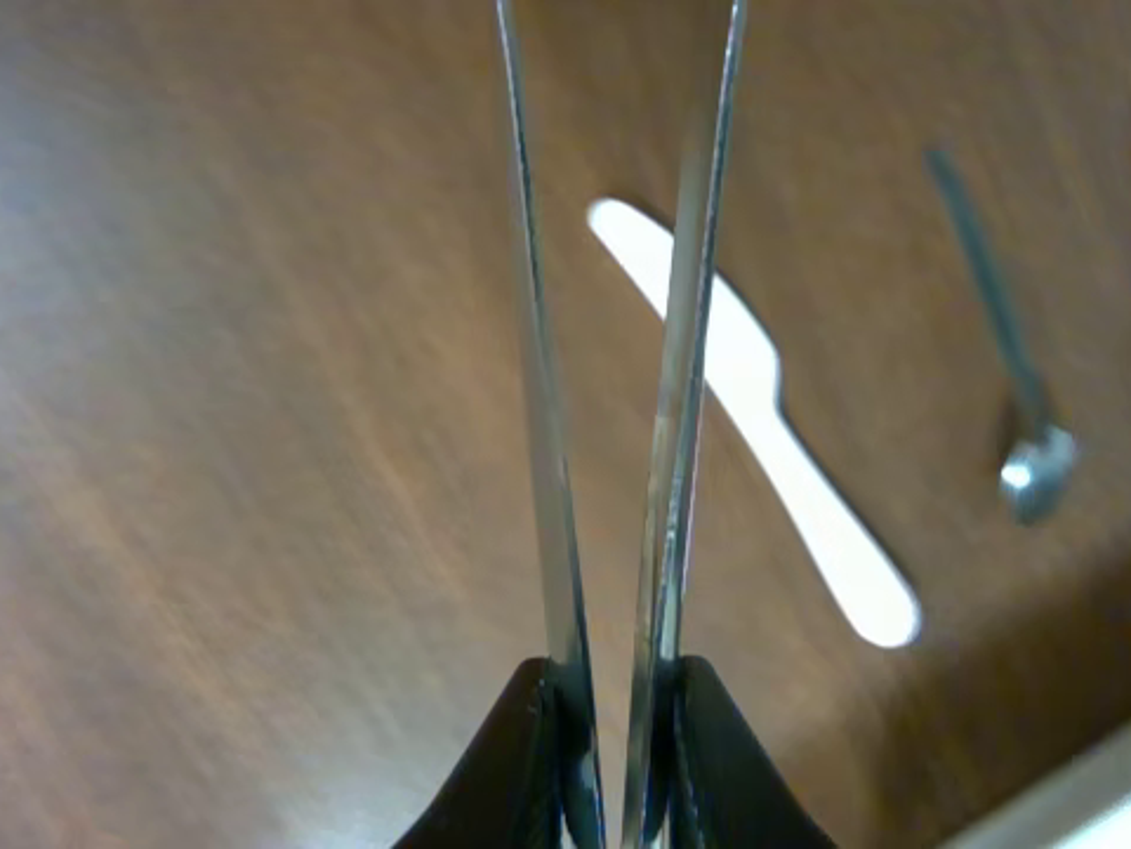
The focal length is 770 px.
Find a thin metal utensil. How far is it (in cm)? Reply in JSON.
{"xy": [1040, 458], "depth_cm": 27.3}
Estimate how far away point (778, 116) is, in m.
0.239
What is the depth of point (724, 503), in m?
0.249
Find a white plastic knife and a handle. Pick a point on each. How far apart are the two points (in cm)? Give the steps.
White plastic knife: at (743, 364), depth: about 24.5 cm
Handle: at (868, 588), depth: about 26.3 cm
Gap in the image plane: about 8.9 cm
Depth gap = 26.3 - 24.5 = 1.8 cm
Straight-line distance = sqrt(gap in the image plane^2 + depth gap^2) = sqrt(8.9^2 + 1.8^2) = 9.1 cm
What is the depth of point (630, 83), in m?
0.229
